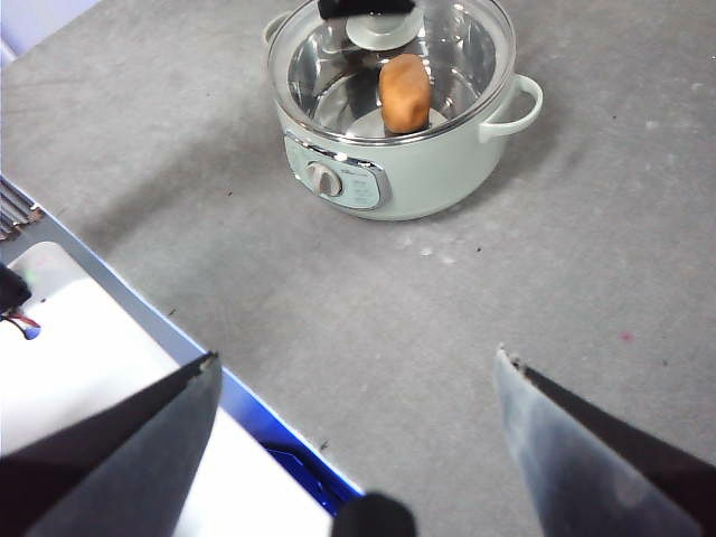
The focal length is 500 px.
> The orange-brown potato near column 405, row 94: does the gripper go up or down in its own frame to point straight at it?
up
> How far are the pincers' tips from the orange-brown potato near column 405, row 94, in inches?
16.6
